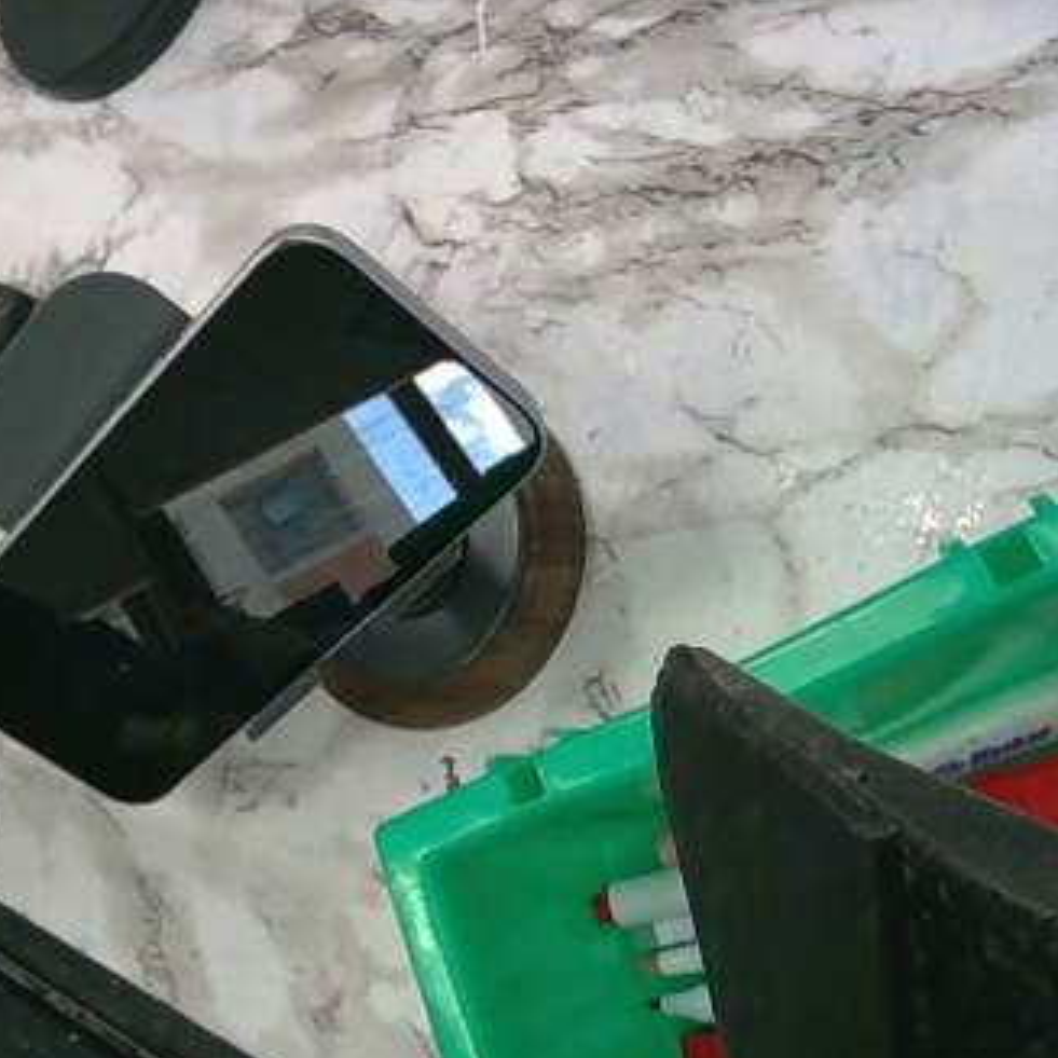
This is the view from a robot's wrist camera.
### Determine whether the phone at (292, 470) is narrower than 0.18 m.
yep

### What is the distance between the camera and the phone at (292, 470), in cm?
25.9 cm

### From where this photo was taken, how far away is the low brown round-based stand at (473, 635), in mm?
321 mm

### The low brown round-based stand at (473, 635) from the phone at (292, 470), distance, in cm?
8.6 cm

